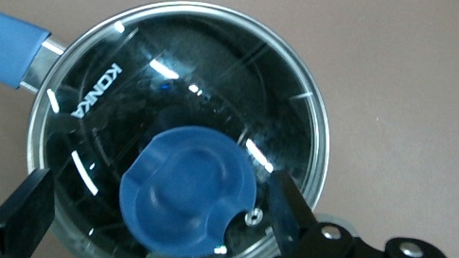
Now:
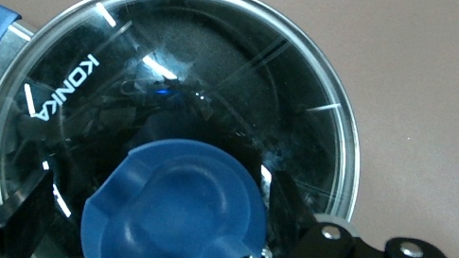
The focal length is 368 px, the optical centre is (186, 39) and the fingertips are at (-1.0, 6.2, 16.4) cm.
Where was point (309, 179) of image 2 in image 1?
[290, 154]
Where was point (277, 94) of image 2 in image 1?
[264, 86]
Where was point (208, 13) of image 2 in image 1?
[206, 25]
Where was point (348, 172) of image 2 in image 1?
[321, 148]
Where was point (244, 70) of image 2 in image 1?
[236, 67]
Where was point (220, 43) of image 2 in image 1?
[215, 47]
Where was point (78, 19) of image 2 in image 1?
[101, 35]
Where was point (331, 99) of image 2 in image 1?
[306, 90]
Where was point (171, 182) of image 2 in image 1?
[184, 158]
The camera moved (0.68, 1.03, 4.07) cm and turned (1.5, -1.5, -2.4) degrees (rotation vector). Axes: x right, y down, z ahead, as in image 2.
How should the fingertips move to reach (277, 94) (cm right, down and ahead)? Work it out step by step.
In image 1: (264, 86)
Lens distortion: small
Corrected for the turn = (264, 86) rotated by (-1.5, 1.5, 2.4) degrees = (272, 100)
Shift in y = 100 − 94 = 6 px, too small to triangulate
Estimated depth ≈ 17.0 cm
Right of the camera = (x − centre x) × depth ÷ focal length = (277 − 186) × 17.0 ÷ 368 = 4.2 cm
Down from the camera = (y − centre y) × depth ÷ focal length = (94 − 39) × 17.0 ÷ 368 = 2.5 cm
From the fingertips = (right, down, depth) − fingertips = (4.2, 2.5, 17.0) − (-1.0, 6.2, 16.4) = (5.2, -3.7, 0.6) cm
Between the fingers? no
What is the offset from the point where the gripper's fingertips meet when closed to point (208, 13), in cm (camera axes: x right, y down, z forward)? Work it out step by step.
In image 1: (206, 25)
Lens distortion: small
Corrected for the turn = (206, 25) rotated by (-1.5, 1.5, 2.4) degrees = (216, 36)
Shift in y = 36 − 13 = 23 px
Pixels from centre = 36 − 39 = -3 px
Depth = (focal length × move down − pixels from centre × move ahead) ÷ shift = (368 × 1.03 − (-3) × 4.07) ÷ 23 = (379.04 − (-12.21)) ÷ 23 = 391.25 ÷ 23 = 17.0 cm
Right of the camera = (x − centre x) × depth ÷ focal length = (208 − 186) × 17.0 ÷ 368 = 1.0 cm
Down from the camera = (y − centre y) × depth ÷ focal length = (13 − 39) × 17.0 ÷ 368 = -1.2 cm
From the fingertips = (right, down, depth) − fingertips = (1.0, -1.2, 17.0) − (-1.0, 6.2, 16.4) = (2.0, -7.4, 0.6) cm
Between the fingers? no
